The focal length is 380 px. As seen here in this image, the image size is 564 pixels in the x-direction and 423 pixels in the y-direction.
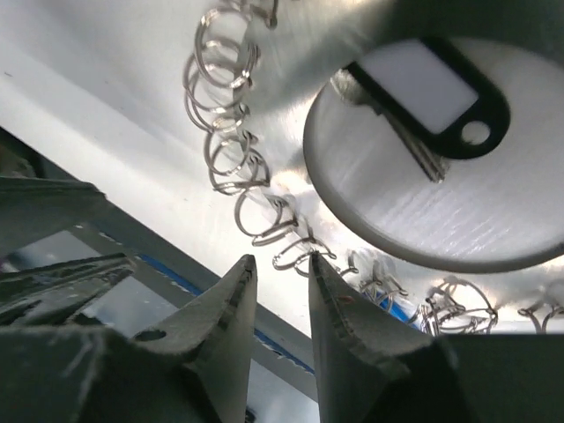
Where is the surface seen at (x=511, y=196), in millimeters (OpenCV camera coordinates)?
(66, -5, 109)

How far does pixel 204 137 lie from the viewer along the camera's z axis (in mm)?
159

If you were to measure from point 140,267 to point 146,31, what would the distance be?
238mm

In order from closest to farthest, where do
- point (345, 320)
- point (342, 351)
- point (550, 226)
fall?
point (342, 351)
point (345, 320)
point (550, 226)

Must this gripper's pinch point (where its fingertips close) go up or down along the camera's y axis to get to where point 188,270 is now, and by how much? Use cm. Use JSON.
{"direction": "down", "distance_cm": 2.8}

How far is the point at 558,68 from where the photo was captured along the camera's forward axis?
8.3 cm

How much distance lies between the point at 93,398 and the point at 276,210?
0.455 ft

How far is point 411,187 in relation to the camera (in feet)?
0.409

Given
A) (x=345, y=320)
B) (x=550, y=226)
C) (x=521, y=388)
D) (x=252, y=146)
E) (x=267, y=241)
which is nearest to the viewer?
(x=521, y=388)

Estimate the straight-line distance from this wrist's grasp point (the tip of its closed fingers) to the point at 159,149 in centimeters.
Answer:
8.2

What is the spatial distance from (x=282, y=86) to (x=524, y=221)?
0.279 feet

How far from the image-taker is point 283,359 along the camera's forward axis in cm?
31.8

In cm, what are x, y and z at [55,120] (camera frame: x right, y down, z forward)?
(-13.1, -5.3, 21.8)

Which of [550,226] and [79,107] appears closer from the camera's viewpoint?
[550,226]

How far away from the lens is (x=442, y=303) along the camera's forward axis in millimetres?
158

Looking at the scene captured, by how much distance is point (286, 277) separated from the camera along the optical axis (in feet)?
0.691

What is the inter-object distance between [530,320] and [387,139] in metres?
0.090

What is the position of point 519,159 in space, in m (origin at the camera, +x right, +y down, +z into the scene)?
(0.063, -0.014, 0.101)

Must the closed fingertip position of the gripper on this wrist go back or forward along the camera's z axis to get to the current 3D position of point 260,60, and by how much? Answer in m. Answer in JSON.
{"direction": "back", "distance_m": 0.030}

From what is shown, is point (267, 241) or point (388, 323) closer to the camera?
point (388, 323)

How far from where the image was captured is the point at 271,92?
0.126 m

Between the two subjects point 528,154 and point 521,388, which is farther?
point 528,154

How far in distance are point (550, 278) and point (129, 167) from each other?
0.200 meters

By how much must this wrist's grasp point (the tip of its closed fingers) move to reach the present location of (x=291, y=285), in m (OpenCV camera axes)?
(0.006, 0.024, 0.065)

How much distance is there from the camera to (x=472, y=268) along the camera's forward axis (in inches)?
5.35

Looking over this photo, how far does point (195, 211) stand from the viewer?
21.0cm

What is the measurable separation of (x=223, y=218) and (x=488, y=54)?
14.4 cm
